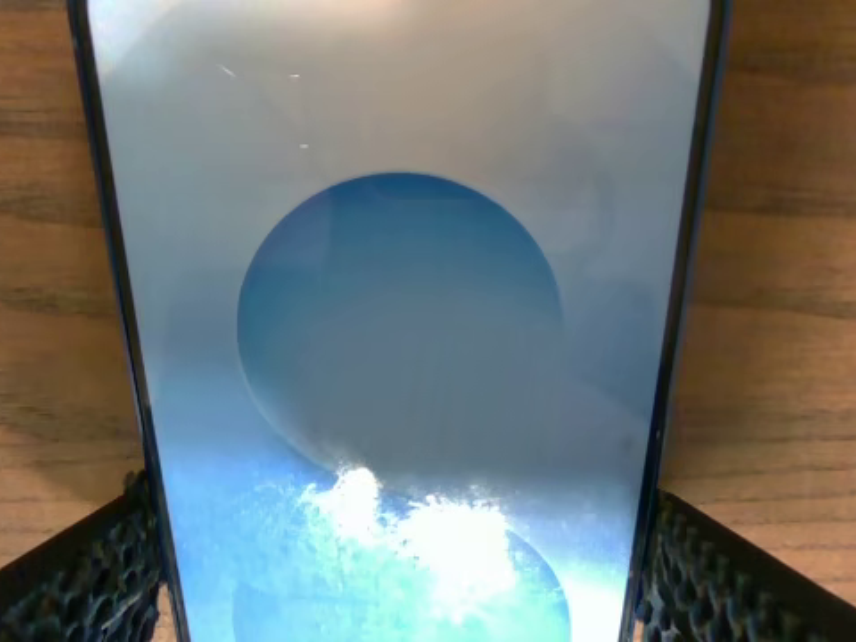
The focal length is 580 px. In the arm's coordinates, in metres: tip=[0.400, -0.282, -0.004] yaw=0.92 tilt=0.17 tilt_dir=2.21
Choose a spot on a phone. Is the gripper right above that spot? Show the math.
Phone: at (398, 170)
Spot straight below the gripper: (399, 526)
Gap right in the picture: about -0.001 m
Gap up in the picture: about 0.057 m
Picture right, in the arm's axes = (cos(yaw), sin(yaw)) = (cos(0.92), sin(0.92)) = (0.606, 0.796)
Picture up, in the arm's axes = (-sin(yaw), cos(yaw)) = (-0.796, 0.606)
Move = gap right * picture right + gap up * picture up = -0.001 * (0.606, 0.796) + 0.057 * (-0.796, 0.606) = (-0.046, 0.034) m
Goal = tip + move = (0.400, -0.282) + (-0.046, 0.034) = (0.354, -0.248) m
Length of the move = sqrt((-0.046)^2 + 0.034^2) = 0.057 m
Lined up (within 0.02 m)? 0.057 >= 0.02, so no
